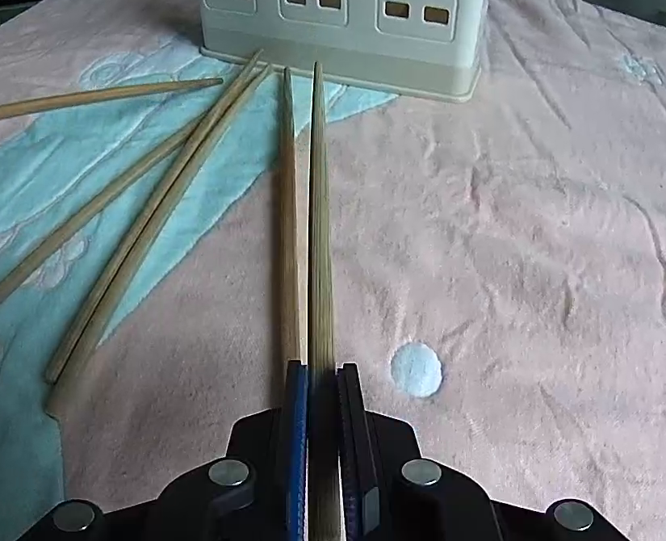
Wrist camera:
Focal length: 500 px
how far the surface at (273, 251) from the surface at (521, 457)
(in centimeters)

about 12.7 centimeters

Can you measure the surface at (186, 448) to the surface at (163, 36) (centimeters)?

about 32.6 centimeters

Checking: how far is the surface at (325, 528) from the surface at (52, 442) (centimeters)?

about 11.1 centimeters

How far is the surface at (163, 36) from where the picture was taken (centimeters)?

about 35.0 centimeters

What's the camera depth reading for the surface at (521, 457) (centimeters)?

about 15.1 centimeters

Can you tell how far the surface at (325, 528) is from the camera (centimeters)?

about 10.5 centimeters

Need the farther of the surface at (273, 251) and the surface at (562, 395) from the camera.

the surface at (273, 251)

